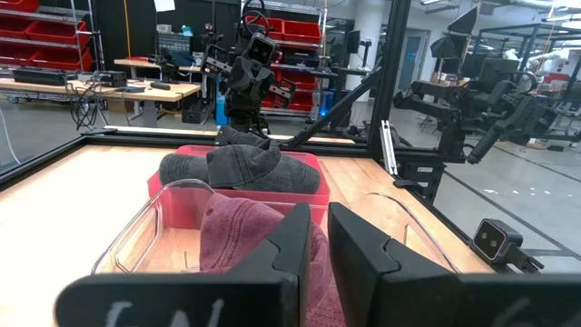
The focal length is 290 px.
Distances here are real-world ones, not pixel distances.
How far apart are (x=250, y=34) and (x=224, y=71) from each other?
0.108m

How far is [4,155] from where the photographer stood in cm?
204.7

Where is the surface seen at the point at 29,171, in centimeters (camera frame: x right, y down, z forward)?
(-48.3, 0.8, 53.2)

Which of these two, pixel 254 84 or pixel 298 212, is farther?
pixel 254 84

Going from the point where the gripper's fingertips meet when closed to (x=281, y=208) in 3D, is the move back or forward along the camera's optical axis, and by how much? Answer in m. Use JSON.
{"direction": "forward", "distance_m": 0.312}

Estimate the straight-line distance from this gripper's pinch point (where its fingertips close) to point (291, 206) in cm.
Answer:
31.7

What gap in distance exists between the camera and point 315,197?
1.453 ft

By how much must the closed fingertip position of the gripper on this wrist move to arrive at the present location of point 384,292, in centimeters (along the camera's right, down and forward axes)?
(0.7, 0.4, -5.5)

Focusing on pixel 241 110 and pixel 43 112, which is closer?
pixel 241 110

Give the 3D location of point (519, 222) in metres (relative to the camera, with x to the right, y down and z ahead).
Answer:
(1.835, 0.454, 2.353)

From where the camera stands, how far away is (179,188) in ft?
1.327

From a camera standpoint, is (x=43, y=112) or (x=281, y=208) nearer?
(x=281, y=208)

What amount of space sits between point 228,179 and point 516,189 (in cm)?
353.9

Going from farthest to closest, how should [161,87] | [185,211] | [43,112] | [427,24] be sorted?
[427,24], [43,112], [161,87], [185,211]

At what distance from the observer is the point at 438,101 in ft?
3.059

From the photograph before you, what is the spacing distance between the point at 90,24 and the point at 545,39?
5.788 metres

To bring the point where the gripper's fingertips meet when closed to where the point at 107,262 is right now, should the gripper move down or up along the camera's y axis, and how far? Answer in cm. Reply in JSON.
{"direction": "down", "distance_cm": 9.4}

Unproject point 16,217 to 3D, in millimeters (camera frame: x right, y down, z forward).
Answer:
(-383, 70, 403)

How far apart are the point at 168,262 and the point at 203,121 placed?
7.180 ft

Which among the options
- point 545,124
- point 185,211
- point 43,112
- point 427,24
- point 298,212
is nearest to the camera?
point 298,212

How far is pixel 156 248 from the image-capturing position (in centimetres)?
38.1

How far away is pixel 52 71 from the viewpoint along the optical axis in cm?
188.3

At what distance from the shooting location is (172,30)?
3.548m

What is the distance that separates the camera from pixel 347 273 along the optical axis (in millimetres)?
79

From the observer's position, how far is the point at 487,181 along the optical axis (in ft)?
10.315

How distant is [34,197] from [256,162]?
1.174ft

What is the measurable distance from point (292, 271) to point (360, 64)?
3.813 m
